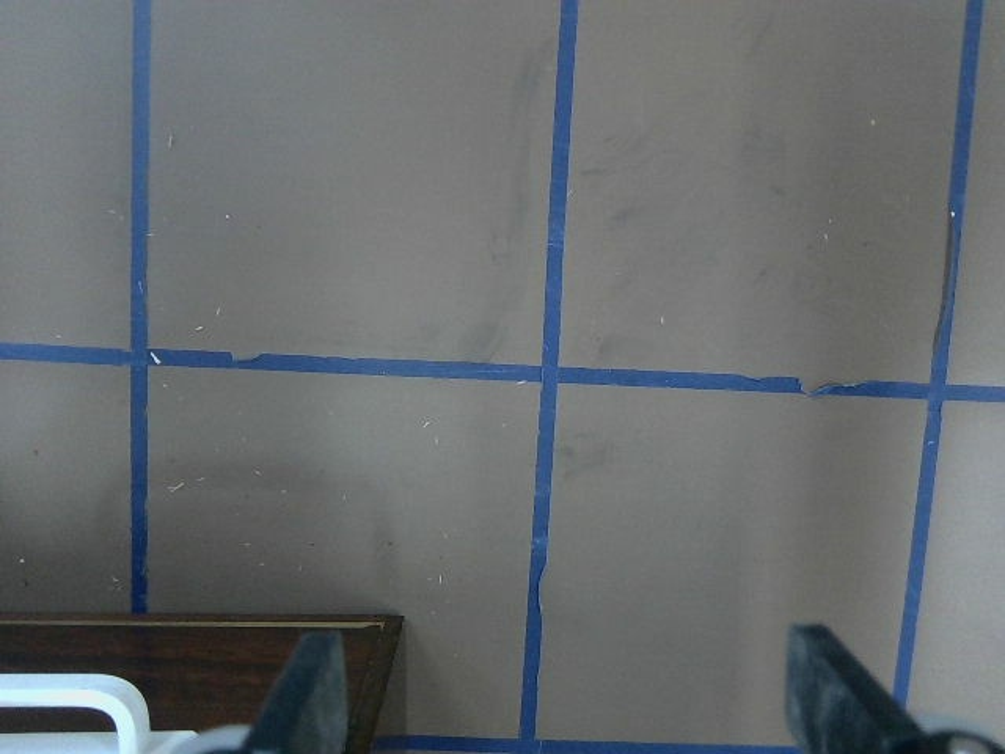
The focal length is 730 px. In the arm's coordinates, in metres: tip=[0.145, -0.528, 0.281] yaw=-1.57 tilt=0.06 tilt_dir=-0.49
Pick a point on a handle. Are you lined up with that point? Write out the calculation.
Handle: pixel (110, 695)
Where the gripper would land: (516, 452)
Error right in the image ≈ -0.163 m
Error up in the image ≈ -0.065 m
Image right, in the arm's axes = (cos(yaw), sin(yaw)) = (cos(-1.57), sin(-1.57)) = (0.001, -1.000)
Image up, in the arm's axes = (-sin(yaw), cos(yaw)) = (1.000, 0.001)
Move = error right × image right + error up × image up = -0.163 × (0.001, -1.000) + (-0.065) × (1.000, 0.001) = (-0.065, 0.163) m
New position = tip + move = (0.145, -0.528) + (-0.065, 0.163) = (0.080, -0.365) m
Length of the move = √((-0.065)² + 0.163²) = 0.175 m
Lined up (within 0.02 m)? 0.175 ≥ 0.02, so no
